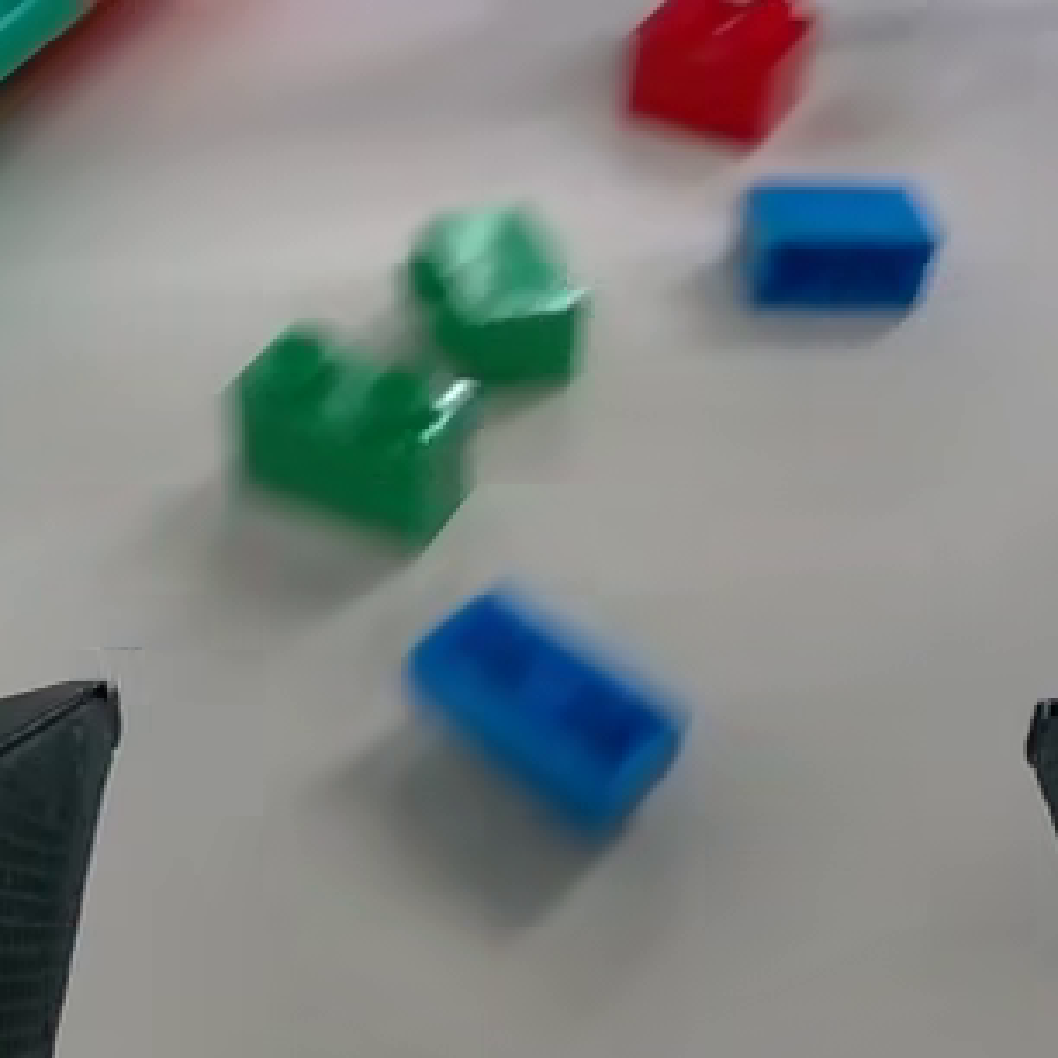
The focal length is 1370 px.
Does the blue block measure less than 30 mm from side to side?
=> yes
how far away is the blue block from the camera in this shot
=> 172 mm
